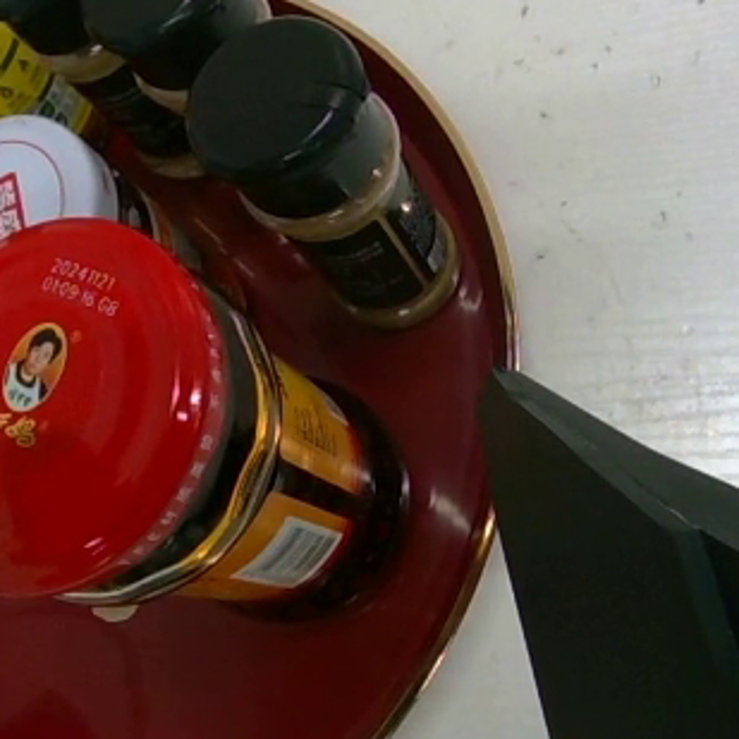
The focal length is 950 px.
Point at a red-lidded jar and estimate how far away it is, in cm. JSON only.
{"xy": [147, 457], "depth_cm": 14.6}
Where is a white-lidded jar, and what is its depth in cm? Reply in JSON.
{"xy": [15, 173], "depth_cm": 23.4}
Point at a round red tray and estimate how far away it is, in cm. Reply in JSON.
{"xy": [194, 721], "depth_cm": 26.5}
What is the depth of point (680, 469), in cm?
10.0
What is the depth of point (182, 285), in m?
0.156
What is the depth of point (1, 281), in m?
0.170
